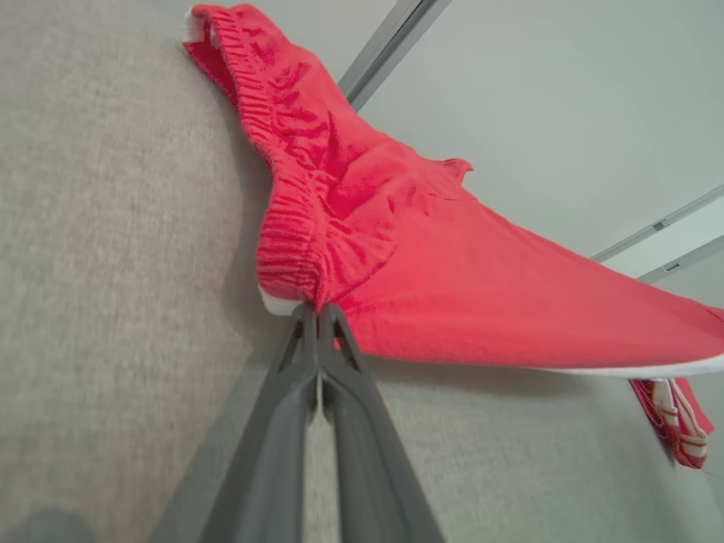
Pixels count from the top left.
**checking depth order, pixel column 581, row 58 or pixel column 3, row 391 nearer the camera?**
pixel column 3, row 391

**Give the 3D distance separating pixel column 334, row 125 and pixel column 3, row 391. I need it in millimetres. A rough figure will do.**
166

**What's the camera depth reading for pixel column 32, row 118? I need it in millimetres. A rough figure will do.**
107

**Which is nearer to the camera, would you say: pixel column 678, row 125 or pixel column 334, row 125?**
pixel column 334, row 125

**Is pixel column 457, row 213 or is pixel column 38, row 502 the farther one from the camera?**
pixel column 457, row 213

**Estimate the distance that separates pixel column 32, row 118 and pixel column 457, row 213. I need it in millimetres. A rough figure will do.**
213

